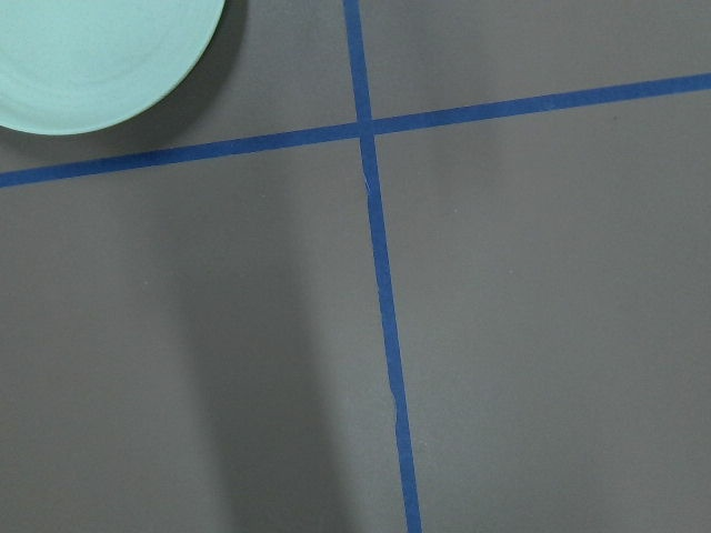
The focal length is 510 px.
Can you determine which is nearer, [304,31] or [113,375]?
[304,31]

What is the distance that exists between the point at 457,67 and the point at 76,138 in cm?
26.5

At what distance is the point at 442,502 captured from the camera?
0.370 metres

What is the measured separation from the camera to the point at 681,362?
0.353 metres

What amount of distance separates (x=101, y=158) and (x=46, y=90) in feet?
0.181

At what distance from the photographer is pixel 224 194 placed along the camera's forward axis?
0.355m

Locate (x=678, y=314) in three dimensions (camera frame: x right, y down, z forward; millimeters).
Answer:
(221, 34, 350)

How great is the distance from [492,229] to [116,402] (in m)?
0.297

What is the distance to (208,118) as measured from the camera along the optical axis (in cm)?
35.0

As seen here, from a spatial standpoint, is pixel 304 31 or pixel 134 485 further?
pixel 134 485

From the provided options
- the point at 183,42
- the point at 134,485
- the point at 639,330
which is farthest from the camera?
the point at 134,485

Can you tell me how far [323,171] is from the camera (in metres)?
0.351

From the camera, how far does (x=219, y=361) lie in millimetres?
367

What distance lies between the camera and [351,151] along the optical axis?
0.349 metres

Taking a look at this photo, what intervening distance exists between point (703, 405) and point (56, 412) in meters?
0.463

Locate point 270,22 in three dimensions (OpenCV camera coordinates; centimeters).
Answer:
(-5.7, -16.2, 34.2)

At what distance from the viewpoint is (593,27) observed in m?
0.334

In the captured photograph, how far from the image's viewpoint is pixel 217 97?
348mm

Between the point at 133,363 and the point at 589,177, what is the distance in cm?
34.3

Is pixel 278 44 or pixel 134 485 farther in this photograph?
pixel 134 485

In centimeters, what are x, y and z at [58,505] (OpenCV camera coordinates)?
(-22.3, 18.1, 38.2)

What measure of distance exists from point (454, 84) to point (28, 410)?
38.4 centimetres

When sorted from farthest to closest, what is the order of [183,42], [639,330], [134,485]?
1. [134,485]
2. [639,330]
3. [183,42]
